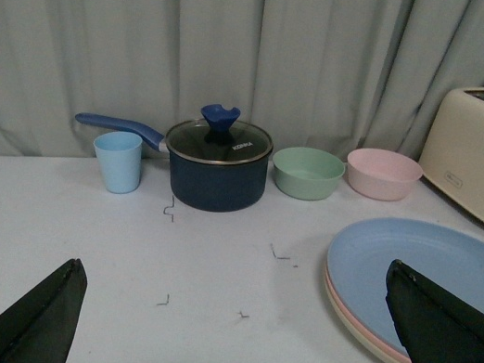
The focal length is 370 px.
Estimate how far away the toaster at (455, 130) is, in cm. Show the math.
Real size ≈ 18.6 cm
Opposite edges: (455, 89), (455, 200)
Apparent size = 200 - 89 = 111 px
Depth = focal length × real size / apparent size = 370 × 18.6 / 111 = 62.0 cm
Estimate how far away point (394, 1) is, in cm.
54.4
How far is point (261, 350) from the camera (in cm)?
36.7
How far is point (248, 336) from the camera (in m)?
0.38
